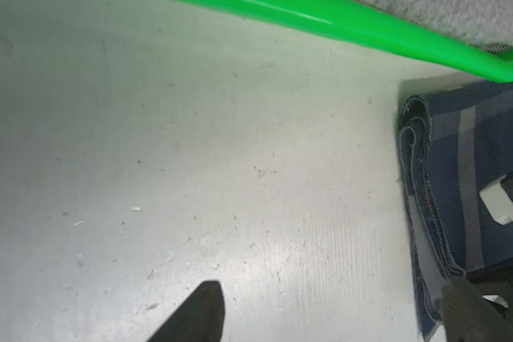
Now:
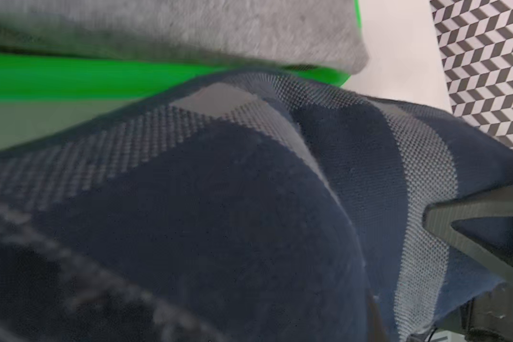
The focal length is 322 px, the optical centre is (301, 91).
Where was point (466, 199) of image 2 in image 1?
moved
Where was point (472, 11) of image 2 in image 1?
out of view
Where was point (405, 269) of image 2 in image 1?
moved
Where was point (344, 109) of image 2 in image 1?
moved
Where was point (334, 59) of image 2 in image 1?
out of view
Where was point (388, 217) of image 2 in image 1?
moved
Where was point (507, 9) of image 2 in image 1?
out of view
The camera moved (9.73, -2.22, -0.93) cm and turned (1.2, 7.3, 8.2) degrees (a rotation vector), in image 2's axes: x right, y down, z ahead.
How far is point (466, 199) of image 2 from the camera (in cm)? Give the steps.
In image 1: it moved, so can't triangulate
Depth by eye ~ 17.4 cm
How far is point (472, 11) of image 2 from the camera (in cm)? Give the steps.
In image 1: out of view, so can't triangulate
Depth by eye ~ 66.7 cm
